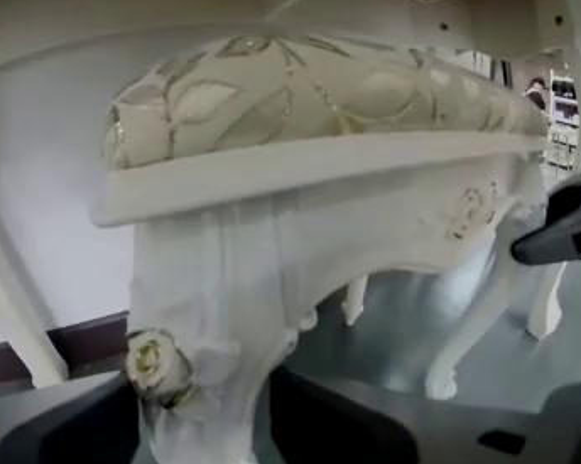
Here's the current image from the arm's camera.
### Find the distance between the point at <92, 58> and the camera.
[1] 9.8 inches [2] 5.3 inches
1

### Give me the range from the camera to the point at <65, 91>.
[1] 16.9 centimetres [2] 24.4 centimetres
2

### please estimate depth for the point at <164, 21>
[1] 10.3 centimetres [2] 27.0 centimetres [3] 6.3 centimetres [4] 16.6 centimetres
2

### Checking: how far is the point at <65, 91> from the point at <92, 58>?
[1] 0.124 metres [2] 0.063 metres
2

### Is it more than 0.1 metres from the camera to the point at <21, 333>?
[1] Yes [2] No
1

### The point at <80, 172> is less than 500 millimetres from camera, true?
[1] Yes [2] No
1

